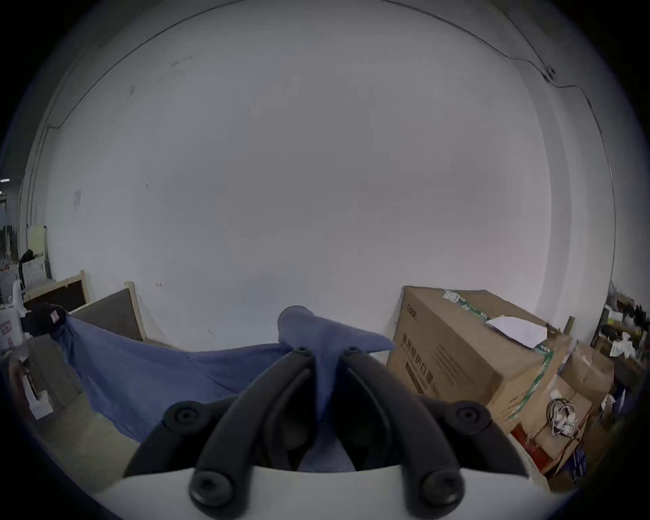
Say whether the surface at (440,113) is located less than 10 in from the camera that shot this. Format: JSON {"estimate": false}
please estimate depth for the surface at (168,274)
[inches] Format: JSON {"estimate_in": 30.9}
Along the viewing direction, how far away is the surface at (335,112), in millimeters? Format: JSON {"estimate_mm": 663}
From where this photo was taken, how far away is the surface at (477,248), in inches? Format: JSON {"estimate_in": 30.1}
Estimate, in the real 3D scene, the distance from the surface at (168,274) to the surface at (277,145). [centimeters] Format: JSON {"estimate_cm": 83.7}
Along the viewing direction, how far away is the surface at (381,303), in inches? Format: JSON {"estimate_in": 32.6}
